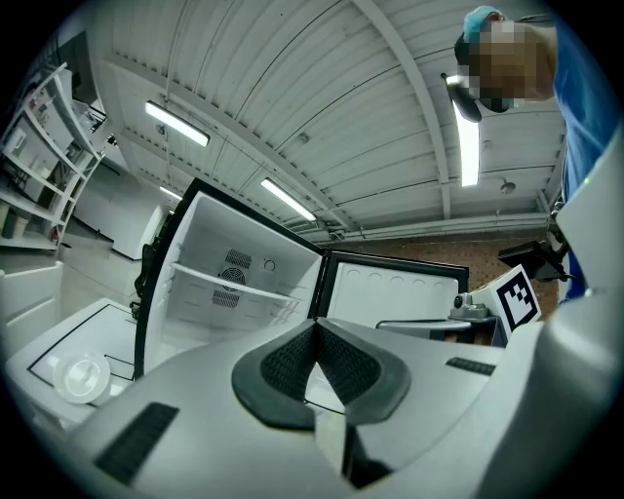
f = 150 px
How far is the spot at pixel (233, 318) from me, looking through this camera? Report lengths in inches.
17.9
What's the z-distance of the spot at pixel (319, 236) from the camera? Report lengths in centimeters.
380.9
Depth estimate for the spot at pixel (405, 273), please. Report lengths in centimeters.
35.6
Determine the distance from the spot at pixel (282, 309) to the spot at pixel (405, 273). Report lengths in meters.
0.409
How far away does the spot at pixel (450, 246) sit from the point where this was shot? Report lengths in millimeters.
2083
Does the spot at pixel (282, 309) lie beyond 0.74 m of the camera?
no
